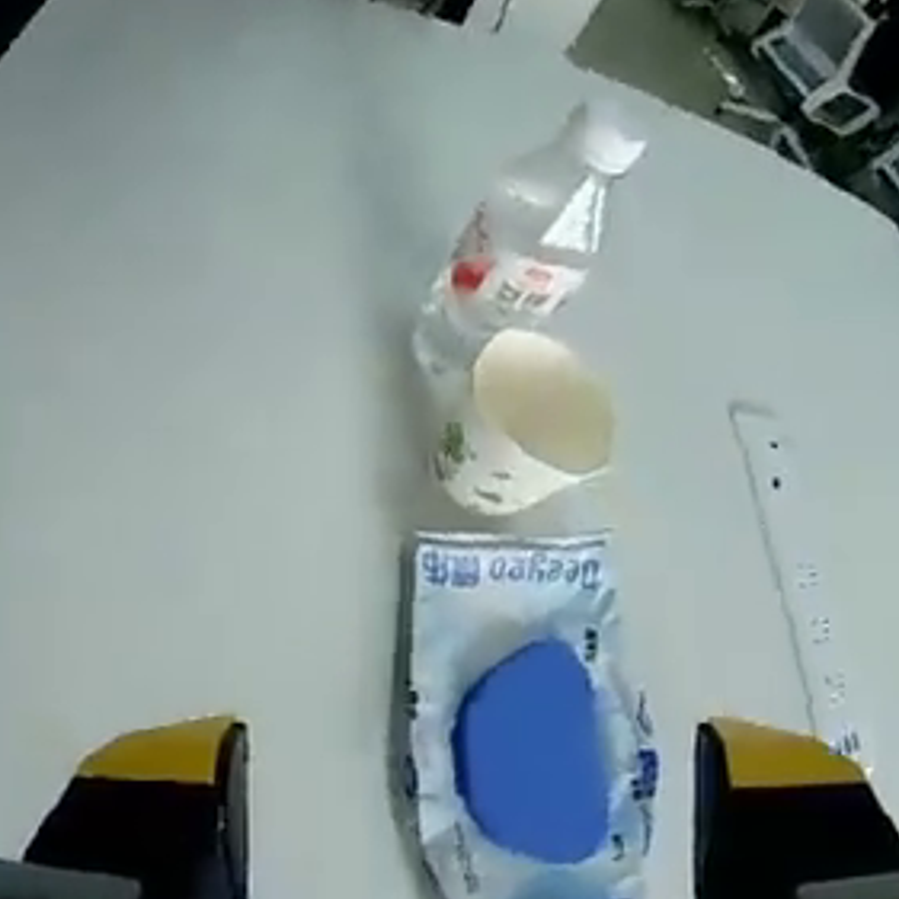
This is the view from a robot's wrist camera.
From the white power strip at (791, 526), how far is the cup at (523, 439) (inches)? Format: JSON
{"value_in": 10.5}

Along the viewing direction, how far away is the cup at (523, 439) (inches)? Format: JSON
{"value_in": 11.2}

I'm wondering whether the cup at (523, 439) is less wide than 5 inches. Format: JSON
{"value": true}

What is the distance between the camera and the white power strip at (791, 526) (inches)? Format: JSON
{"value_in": 17.1}

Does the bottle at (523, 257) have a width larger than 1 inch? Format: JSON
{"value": true}

